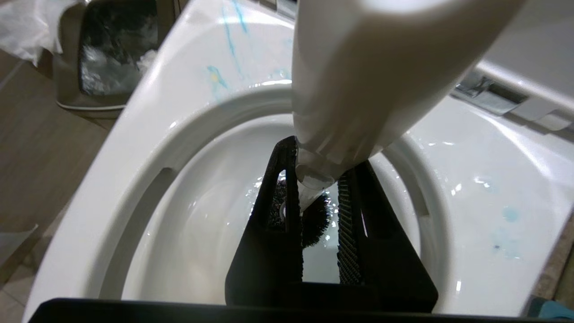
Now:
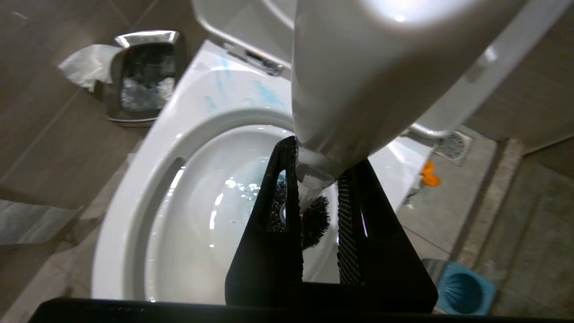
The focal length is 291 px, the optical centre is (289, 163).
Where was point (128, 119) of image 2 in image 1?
[91, 106]
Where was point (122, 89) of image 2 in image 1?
[82, 63]
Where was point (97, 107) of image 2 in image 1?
[48, 89]
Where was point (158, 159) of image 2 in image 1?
[130, 173]
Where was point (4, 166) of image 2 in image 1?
out of view
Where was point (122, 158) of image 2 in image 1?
[94, 157]
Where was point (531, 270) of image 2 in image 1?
out of view
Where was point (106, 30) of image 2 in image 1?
out of view
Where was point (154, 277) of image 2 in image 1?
out of view
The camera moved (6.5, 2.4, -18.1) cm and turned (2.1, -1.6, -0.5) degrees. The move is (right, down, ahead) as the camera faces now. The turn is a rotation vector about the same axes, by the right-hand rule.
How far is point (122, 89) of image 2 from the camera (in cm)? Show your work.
Same point in image 1: (82, 63)
Lens distortion: small
Without the rotation = (82, 63) rotated by (-2.1, 1.6, 0.5) degrees = (97, 75)
Shift in x = 97 - 122 = -25 px
Pixels from centre = 97 - 289 = -192 px
Depth = (focal length * move right - pixels from centre * move ahead) / shift = (291 * 6.5 - (-192) * (-18.1)) / (-25) = (1891.5 - 3475.2) / (-25) = -1583.7 / (-25) = 63.3 cm
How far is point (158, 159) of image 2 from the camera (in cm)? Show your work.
Same point in image 1: (130, 173)
Lens distortion: small
Without the rotation = (130, 173) rotated by (-2.1, 1.6, 0.5) degrees = (140, 182)
Shift in y = 182 - 159 = 23 px
Pixels from centre = 182 - 163 = 19 px
Depth = (focal length * move down - pixels from centre * move ahead) / shift = (291 * 2.4 - 19 * (-18.1)) / 23 = (698.4 - (-343.9)) / 23 = 1042.3 / 23 = 45.3 cm
